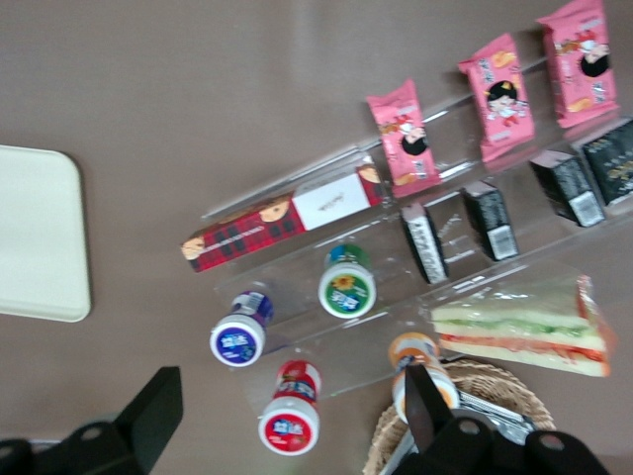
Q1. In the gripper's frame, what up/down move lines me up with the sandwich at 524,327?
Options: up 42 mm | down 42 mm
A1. down 42 mm

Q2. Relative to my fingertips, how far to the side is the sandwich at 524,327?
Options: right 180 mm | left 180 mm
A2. right 180 mm

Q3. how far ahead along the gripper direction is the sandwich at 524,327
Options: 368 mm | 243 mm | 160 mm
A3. 160 mm

